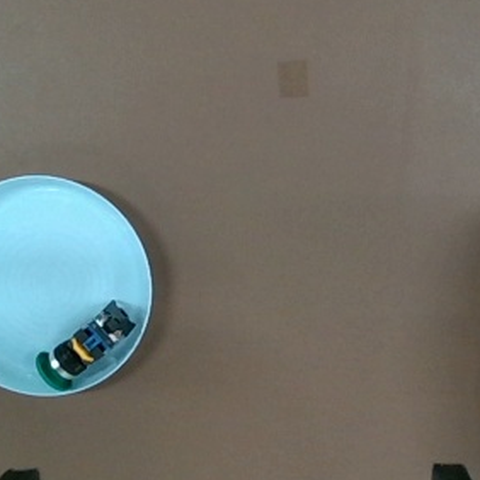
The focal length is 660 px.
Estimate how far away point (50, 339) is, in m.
0.566
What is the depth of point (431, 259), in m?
0.550
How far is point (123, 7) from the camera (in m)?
0.536
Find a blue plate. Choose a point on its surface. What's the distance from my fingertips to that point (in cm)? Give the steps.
Where the fingertips would meet: at (241, 478), depth ≈ 16.4 cm
Blue plate: at (33, 256), depth ≈ 55.9 cm
Ahead = object depth - fingertip depth = 55.9 - 16.4 = 39.5 cm
Right of the fingertips ≈ -20.2 cm
Down from the fingertips ≈ -3.9 cm
Straight-line distance = √(ahead² + right² + down²) = √(39.5² + (-20.2)² + (-3.9)²) = 44.5 cm
